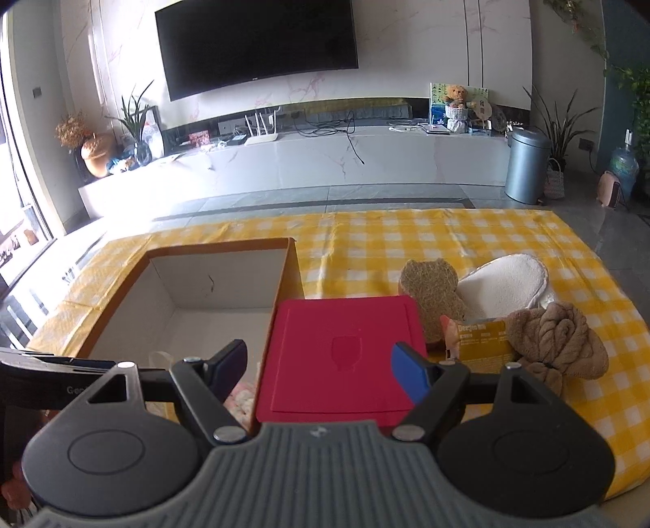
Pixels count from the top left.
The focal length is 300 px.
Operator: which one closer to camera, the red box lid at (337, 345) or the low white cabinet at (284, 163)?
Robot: the red box lid
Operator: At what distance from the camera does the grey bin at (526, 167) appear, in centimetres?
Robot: 129.0 cm
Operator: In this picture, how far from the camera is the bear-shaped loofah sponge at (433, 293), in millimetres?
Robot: 343 mm
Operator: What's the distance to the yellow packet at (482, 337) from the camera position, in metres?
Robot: 0.279 m
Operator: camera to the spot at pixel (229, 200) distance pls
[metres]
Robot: 1.745 m
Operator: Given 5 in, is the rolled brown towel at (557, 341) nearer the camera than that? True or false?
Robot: false
